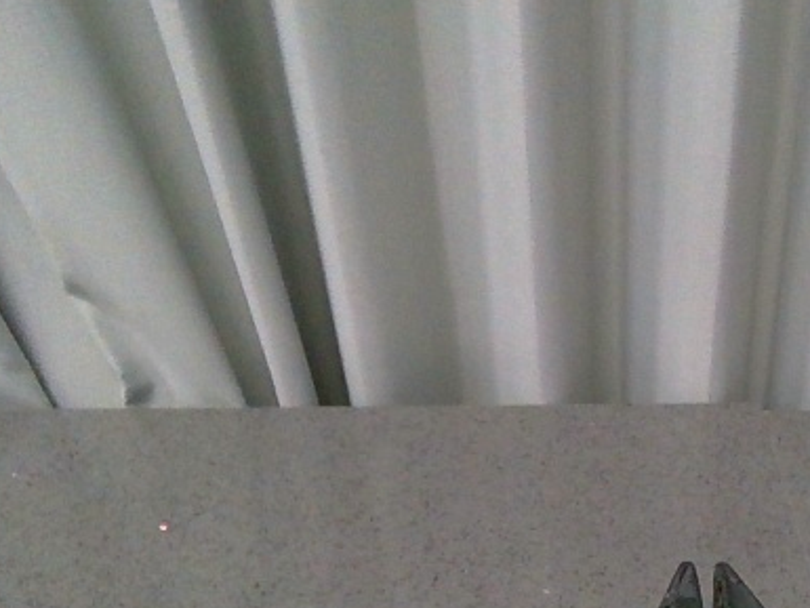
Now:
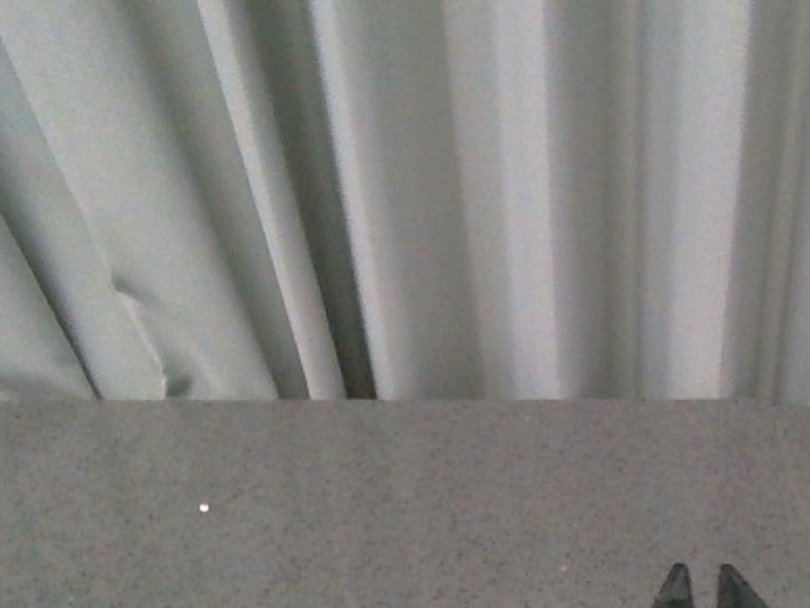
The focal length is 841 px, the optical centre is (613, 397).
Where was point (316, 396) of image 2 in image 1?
[285, 403]
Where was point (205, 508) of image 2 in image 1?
[164, 527]
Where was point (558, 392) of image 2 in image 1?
[540, 397]
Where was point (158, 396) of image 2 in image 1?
[117, 404]
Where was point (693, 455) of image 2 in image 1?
[682, 465]
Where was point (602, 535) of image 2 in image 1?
[587, 554]
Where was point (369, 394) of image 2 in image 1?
[342, 400]
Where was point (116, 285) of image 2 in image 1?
[69, 288]
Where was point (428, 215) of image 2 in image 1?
[400, 213]
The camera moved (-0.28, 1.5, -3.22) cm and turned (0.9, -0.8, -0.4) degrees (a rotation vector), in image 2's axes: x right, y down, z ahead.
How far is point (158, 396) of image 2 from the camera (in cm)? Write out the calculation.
Same point in image 1: (117, 404)
Lens distortion: small
With the camera's turn undone = (117, 404) rotated by (-0.9, 0.8, 0.4) degrees = (133, 414)
Shift in x = 133 - 158 = -25 px
Pixels from centre = 133 - 613 = -480 px
Depth = (focal length · move right - pixels from centre · move ahead) / shift = (841 · (-0.28) - (-480) · (-3.22)) / (-25) = (-235.48 - 1545.6) / (-25) = -1781.08 / (-25) = 71.2 cm
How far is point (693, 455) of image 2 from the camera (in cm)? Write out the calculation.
Same point in image 1: (682, 465)
Lens distortion: small
With the camera's turn undone = (682, 465) rotated by (-0.9, 0.8, 0.4) degrees = (693, 479)
Shift in y = 479 - 455 = 24 px
Pixels from centre = 479 - 397 = 82 px
Depth = (focal length · move down - pixels from centre · move ahead) / shift = (841 · 1.5 - 82 · (-3.22)) / 24 = (1261.5 - (-264.04)) / 24 = 1525.54 / 24 = 63.6 cm
